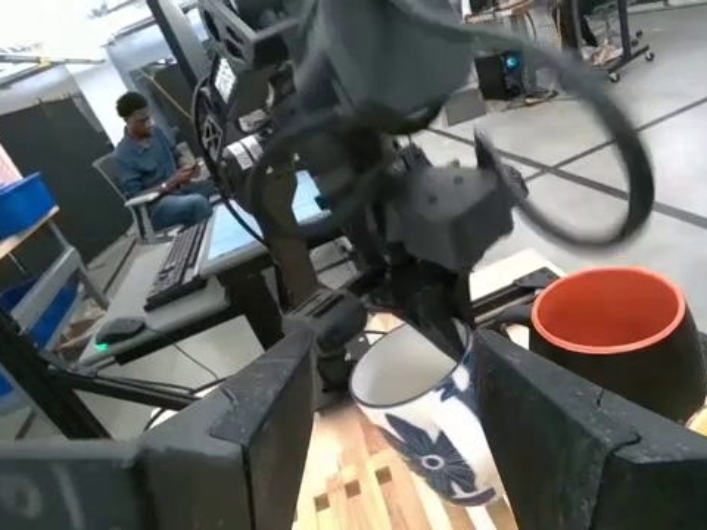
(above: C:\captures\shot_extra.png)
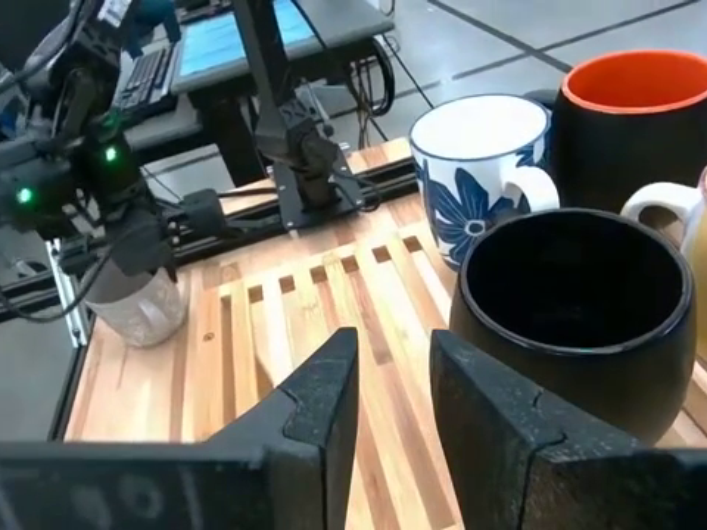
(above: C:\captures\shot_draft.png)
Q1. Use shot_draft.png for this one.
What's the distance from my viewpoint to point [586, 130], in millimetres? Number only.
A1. 294

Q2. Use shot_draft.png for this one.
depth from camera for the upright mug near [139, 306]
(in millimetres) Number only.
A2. 550

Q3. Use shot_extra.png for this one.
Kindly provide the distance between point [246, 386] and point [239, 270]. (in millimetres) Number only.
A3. 985

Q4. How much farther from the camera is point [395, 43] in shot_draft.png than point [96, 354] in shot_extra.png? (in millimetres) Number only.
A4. 2783

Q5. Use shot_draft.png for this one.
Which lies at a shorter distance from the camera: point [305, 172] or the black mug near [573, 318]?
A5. black mug near [573, 318]

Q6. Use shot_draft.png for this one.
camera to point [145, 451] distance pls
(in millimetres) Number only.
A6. 34

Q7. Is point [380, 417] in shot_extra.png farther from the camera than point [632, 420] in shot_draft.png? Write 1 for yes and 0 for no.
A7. 1

